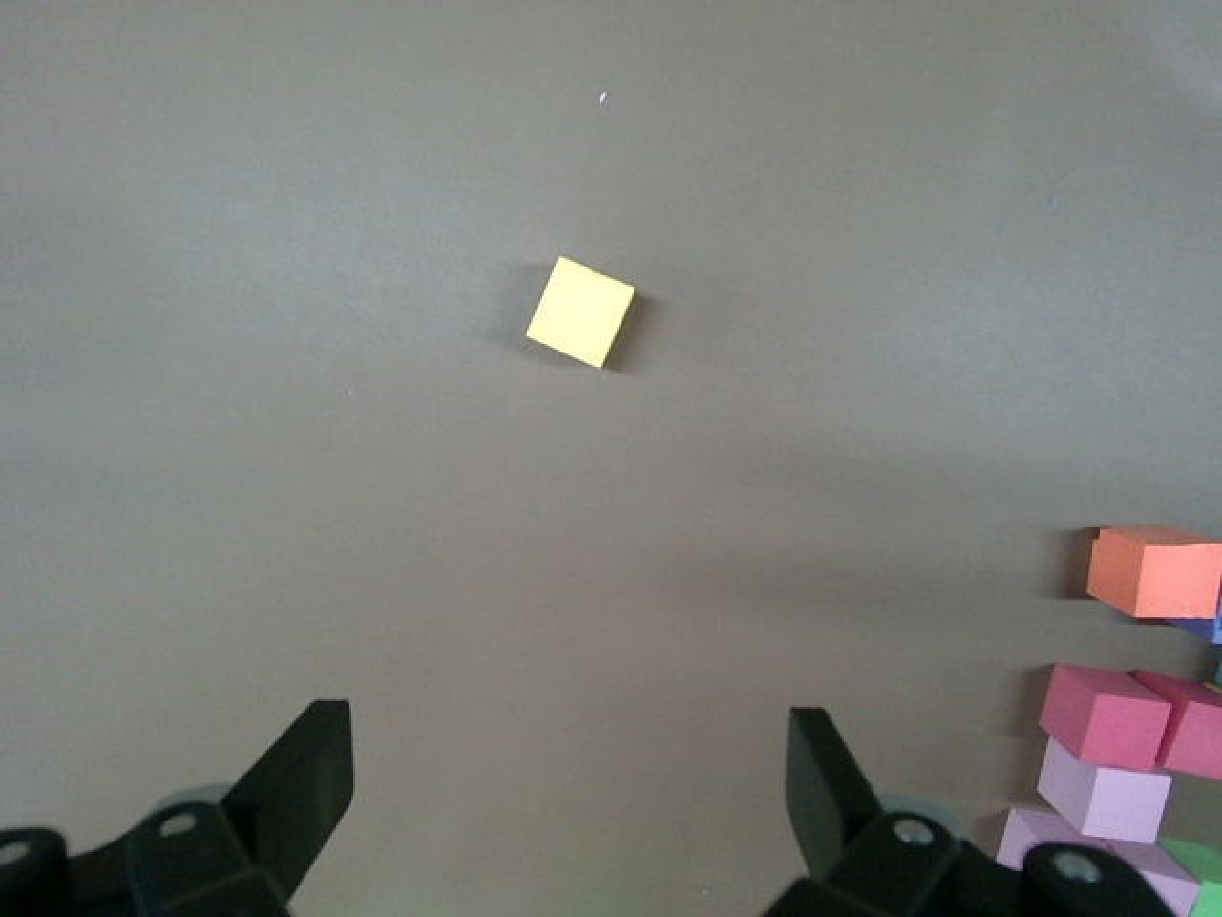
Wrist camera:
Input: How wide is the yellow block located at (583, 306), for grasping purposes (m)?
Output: Roughly 0.058m.
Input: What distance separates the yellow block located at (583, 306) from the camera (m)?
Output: Roughly 0.534m.
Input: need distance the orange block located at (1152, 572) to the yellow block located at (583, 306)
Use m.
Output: Somewhere around 0.474m.
